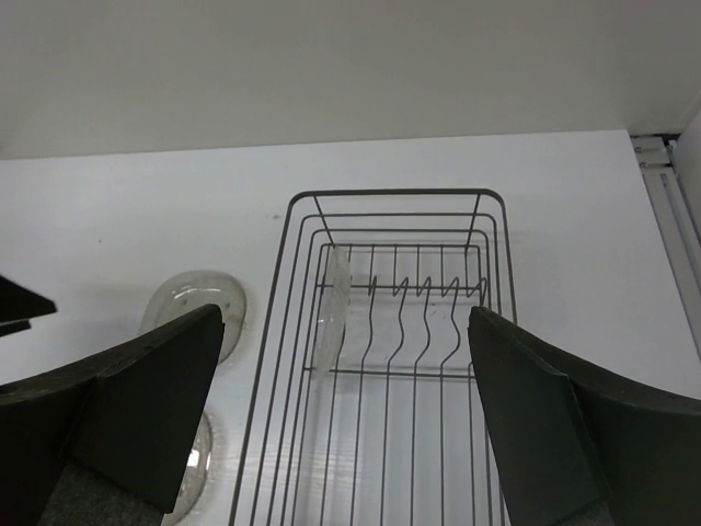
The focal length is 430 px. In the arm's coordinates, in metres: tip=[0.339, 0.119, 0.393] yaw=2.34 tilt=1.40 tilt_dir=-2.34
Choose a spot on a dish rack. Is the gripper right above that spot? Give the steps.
Dish rack: pixel (376, 438)
Going straight down, the gripper lands at: (410, 445)
Error right in the picture ≈ -0.038 m
Error up in the picture ≈ 0.007 m
Picture right, in the arm's axes = (cos(yaw), sin(yaw)) = (cos(2.34), sin(2.34)) = (-0.696, 0.718)
Picture up, in the arm's axes = (-sin(yaw), cos(yaw)) = (-0.718, -0.696)
Move = error right × picture right + error up × picture up = -0.038 × (-0.696, 0.718) + 0.007 × (-0.718, -0.696) = (0.021, -0.032) m
New position = tip + move = (0.339, 0.119) + (0.021, -0.032) = (0.360, 0.087) m
Length of the move = √(0.021² + (-0.032)²) = 0.038 m
Lined up (within 0.02 m)? 0.038 ≥ 0.02, so no
